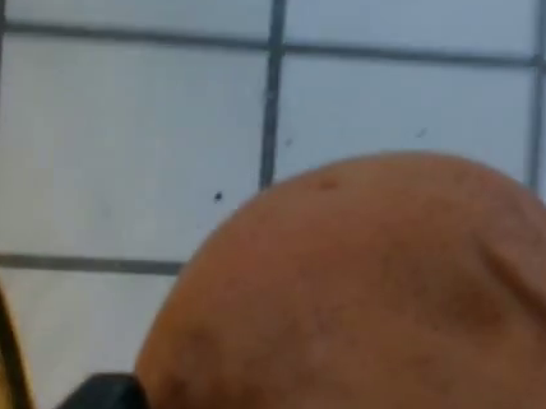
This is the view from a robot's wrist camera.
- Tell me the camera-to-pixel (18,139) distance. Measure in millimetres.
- 200 mm
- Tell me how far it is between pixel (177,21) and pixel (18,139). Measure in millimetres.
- 33 mm
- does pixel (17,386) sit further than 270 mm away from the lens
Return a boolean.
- false
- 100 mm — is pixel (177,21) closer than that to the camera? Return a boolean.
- false
